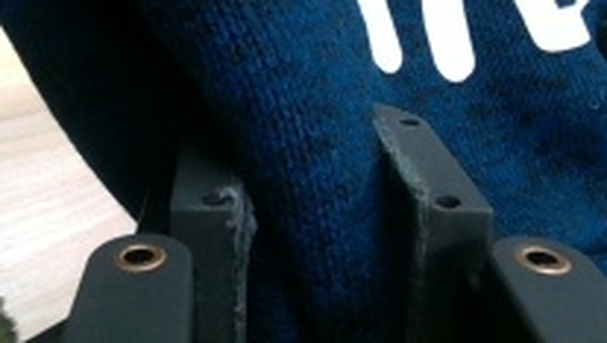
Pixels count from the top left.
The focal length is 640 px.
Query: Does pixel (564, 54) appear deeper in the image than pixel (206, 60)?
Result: yes
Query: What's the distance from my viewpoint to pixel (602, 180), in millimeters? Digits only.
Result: 165
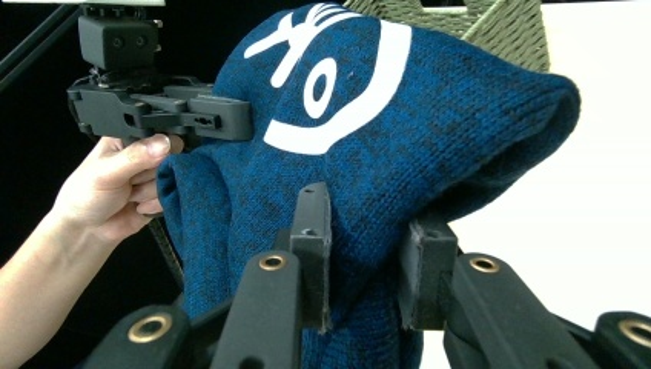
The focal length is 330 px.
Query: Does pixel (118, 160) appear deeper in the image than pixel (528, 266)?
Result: no
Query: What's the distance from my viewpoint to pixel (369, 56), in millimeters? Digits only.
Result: 96
